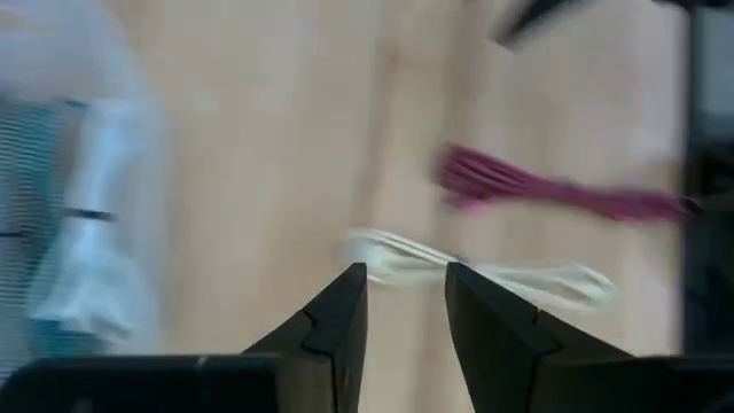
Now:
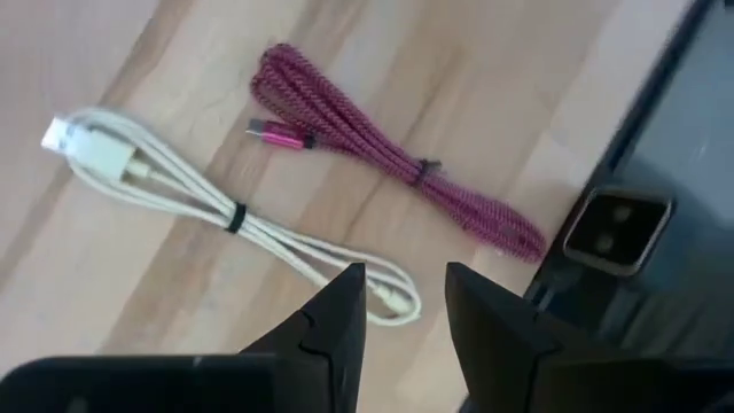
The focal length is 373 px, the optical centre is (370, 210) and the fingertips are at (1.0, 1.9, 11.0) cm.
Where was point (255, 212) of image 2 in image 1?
[468, 260]
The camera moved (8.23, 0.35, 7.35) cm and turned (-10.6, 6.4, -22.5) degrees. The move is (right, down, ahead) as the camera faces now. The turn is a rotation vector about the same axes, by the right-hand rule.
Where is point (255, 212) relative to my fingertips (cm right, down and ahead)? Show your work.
Match in image 1: (468, 260)
Lens distortion: small
Without the rotation = (468, 260) rotated by (10.6, -6.4, 22.5) degrees = (412, 217)
Parallax in x = 412 − 255 = 157 px
Pixels from centre = 412 − 370 = 42 px
Depth = (focal length × move right − pixels from centre × move ahead) ÷ parallax = (373 × 8.23 − 42 × 7.35) ÷ 157 = (3069.79 − 308.7) ÷ 157 = 2761.09 ÷ 157 = 17.6 cm
Right of the camera = (x − centre x) × depth ÷ focal length = (255 − 370) × 17.6 ÷ 373 = -5.4 cm
Down from the camera = (y − centre y) × depth ÷ focal length = (212 − 210) × 17.6 ÷ 373 = 0.1 cm
Offset = (right, down, depth) − fingertips = (-5.4, 0.1, 17.6) − (1.0, 1.9, 11.0) = (-6.4, -1.8, 6.6) cm
Would the fingertips close on that exact spot? no
